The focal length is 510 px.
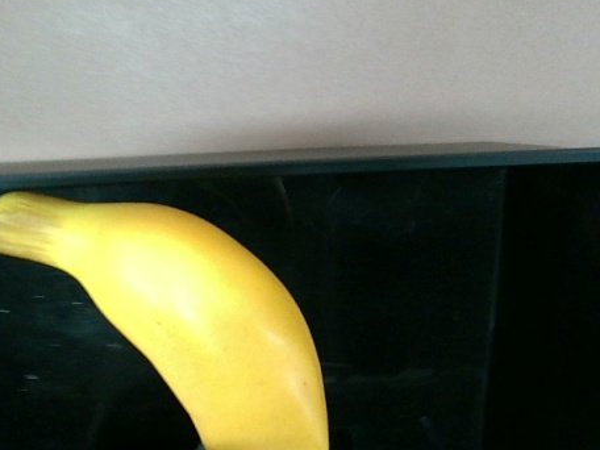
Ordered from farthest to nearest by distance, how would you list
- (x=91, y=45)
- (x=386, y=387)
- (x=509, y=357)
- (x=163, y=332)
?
1. (x=386, y=387)
2. (x=509, y=357)
3. (x=91, y=45)
4. (x=163, y=332)

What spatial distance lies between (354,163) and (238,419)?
77mm

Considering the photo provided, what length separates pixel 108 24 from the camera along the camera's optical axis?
22.2 cm

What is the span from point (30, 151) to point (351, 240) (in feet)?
0.502

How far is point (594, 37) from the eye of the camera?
0.236 meters

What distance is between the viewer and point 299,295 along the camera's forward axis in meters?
0.257

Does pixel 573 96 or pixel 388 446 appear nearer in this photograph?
pixel 573 96

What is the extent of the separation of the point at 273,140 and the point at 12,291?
0.479ft

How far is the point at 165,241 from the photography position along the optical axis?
0.134 metres

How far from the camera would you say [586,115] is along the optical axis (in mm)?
245

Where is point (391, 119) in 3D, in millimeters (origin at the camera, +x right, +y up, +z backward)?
(42, 49, -240)

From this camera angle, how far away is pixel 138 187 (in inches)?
9.38

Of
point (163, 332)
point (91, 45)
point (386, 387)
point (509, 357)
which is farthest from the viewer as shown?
point (386, 387)

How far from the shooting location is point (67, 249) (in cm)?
14.2

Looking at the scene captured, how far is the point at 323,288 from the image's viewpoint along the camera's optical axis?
25.7 cm

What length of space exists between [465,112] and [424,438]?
0.599 feet

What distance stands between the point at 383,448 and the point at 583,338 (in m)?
0.142

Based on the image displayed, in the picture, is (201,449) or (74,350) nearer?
(201,449)

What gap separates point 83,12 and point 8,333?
156mm

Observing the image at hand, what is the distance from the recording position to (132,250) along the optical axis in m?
0.134

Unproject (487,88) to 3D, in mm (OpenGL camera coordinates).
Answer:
(87, 63, -239)

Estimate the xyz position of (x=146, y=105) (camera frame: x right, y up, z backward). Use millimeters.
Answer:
(-68, 52, -231)

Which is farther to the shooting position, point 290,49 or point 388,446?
point 388,446
